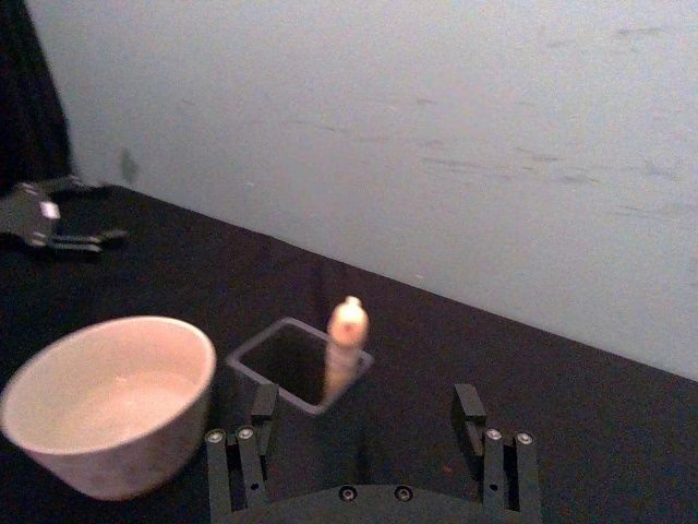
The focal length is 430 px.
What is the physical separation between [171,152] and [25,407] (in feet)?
1.766

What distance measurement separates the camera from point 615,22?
0.333 meters

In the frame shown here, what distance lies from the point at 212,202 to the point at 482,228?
18.04 inches

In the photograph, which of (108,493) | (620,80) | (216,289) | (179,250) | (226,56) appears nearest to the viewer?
(108,493)

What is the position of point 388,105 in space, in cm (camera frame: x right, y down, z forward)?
(4.6, -17.3, 47.1)

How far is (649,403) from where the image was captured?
36.4 centimetres

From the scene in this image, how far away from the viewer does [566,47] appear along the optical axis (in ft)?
1.173

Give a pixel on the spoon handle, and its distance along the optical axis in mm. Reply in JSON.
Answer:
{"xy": [347, 329], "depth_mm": 200}

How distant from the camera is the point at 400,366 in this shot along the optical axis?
408 mm

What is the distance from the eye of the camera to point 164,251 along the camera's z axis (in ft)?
2.016

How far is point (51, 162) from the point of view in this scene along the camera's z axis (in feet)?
2.977

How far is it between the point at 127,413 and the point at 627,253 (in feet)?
1.483

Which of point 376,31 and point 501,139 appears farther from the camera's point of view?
point 376,31

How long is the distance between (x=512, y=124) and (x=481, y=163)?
0.155 feet

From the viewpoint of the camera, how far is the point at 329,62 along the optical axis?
49.3cm

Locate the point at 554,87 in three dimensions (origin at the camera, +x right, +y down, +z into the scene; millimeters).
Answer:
(183, -153, 374)

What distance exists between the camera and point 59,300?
500 mm

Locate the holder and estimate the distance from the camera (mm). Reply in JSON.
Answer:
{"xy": [245, 361], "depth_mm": 237}
